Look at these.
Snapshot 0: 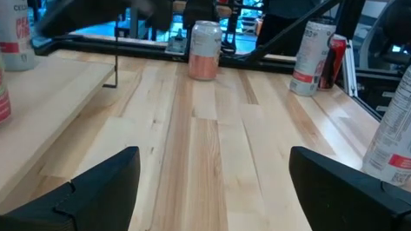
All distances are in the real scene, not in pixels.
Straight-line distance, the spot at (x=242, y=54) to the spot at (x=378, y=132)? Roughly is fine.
about 433 millimeters
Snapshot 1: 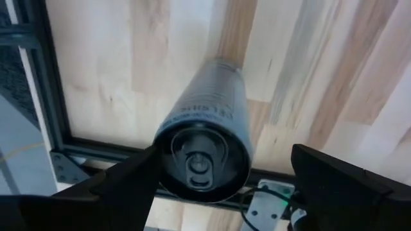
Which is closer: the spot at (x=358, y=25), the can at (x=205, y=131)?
the can at (x=205, y=131)
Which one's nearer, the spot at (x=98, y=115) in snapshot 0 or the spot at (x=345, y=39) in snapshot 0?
the spot at (x=98, y=115) in snapshot 0
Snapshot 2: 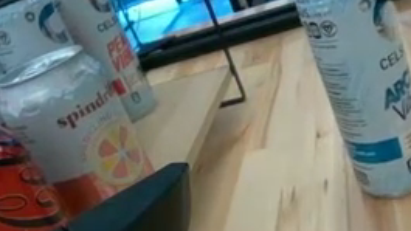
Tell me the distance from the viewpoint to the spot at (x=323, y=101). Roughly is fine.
about 495 millimeters
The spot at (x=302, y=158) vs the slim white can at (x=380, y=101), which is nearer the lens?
the slim white can at (x=380, y=101)
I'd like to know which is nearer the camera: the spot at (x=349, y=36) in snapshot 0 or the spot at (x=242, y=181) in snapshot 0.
the spot at (x=242, y=181) in snapshot 0
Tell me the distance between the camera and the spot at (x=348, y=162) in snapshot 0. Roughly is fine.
about 411 millimeters
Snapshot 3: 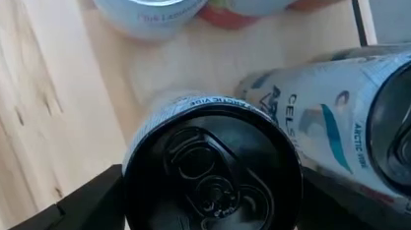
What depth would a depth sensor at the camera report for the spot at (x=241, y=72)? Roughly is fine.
about 293 millimeters
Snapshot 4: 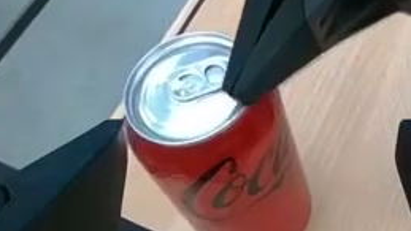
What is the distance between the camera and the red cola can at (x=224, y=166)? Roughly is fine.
about 199 millimeters
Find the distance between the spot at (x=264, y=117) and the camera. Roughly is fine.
about 196 millimeters
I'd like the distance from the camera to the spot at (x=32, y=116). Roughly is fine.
about 1577 millimeters
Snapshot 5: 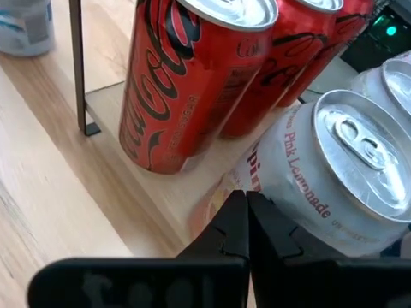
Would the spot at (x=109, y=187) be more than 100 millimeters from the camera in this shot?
yep
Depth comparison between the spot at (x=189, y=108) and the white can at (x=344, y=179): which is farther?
the spot at (x=189, y=108)
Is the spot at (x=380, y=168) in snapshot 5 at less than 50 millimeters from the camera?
nope
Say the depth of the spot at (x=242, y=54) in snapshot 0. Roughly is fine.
about 742 millimeters
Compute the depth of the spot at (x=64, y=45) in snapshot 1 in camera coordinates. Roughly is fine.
about 222 millimeters
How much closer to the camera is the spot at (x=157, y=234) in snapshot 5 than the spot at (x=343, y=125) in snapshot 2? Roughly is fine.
99 millimeters
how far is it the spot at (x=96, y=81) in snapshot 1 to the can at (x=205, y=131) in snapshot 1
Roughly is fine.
about 194 millimeters
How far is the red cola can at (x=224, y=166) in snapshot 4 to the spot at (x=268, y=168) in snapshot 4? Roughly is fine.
about 25 millimeters
